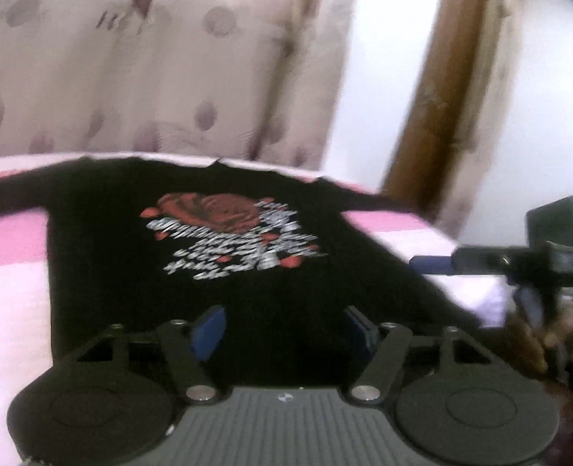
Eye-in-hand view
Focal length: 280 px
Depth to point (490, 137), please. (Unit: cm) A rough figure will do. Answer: About 110 cm.
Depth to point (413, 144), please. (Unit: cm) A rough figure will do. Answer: About 108 cm.
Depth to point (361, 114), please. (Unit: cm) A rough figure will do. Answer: About 85 cm.
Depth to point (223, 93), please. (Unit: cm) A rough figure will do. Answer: About 59 cm.
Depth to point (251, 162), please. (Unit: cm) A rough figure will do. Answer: About 71 cm.
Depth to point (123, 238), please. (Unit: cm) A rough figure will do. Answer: About 26 cm.
